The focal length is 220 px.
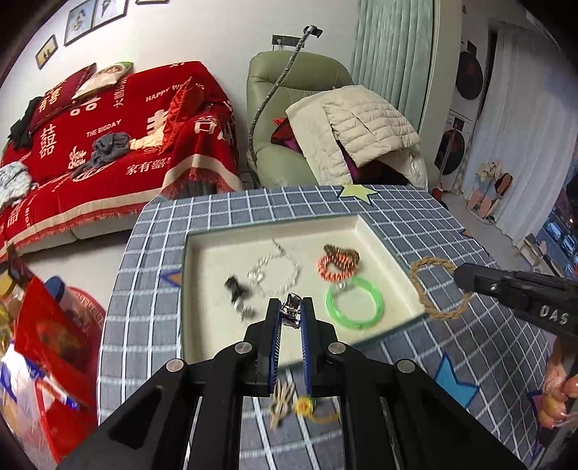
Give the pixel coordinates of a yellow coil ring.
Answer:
(305, 406)

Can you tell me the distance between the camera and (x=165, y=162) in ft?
2.721

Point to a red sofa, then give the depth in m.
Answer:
(119, 144), 0.907 m

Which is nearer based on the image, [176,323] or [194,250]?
[176,323]

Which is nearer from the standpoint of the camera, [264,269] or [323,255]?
[264,269]

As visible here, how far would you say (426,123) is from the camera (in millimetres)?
1091

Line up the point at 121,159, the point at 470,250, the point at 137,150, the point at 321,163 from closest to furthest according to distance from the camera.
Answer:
the point at 470,250 < the point at 321,163 < the point at 121,159 < the point at 137,150

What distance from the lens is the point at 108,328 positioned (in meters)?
0.207

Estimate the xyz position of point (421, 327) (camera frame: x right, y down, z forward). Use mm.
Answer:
(178, 109, 255)

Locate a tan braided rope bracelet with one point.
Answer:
(433, 285)

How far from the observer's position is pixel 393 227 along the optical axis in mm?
422

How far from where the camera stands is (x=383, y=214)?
1.484 ft

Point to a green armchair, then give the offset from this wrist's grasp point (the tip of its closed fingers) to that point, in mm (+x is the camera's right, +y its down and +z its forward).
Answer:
[285, 90], offset (-35, -935, 922)

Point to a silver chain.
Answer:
(276,271)

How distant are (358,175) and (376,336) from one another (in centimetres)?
62.0

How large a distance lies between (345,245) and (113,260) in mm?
1246

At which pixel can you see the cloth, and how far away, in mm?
[451,231], 440 mm

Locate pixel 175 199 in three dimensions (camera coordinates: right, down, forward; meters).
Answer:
(-0.490, -0.202, 0.832)

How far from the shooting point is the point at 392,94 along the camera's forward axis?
1.087 m

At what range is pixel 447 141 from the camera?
4.545 feet

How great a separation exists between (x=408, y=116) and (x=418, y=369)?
1487mm

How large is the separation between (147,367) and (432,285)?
0.422m

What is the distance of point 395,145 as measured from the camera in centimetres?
64.0
